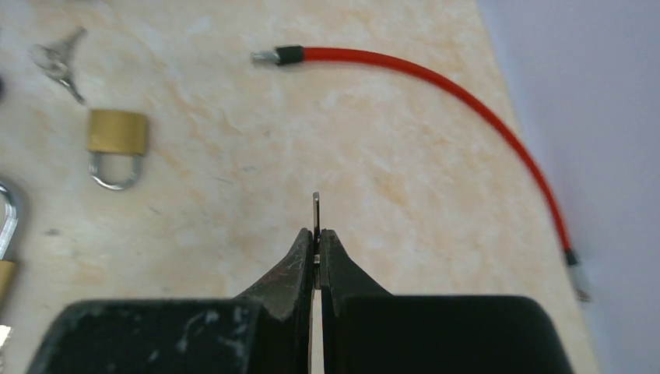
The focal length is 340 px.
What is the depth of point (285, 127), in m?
0.317
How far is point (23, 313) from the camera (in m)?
0.216
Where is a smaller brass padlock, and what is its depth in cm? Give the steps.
Position in the image: (117, 128)
Endpoints: (115, 189), (118, 111)
Size in the image = √((118 − 115)² + (189 − 111)²) = 78 px
Actual size ≈ 5.8 cm
Depth = focal length × actual size / size in the image = 340 × 5.8 / 78 = 25.3 cm
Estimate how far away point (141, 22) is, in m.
0.275
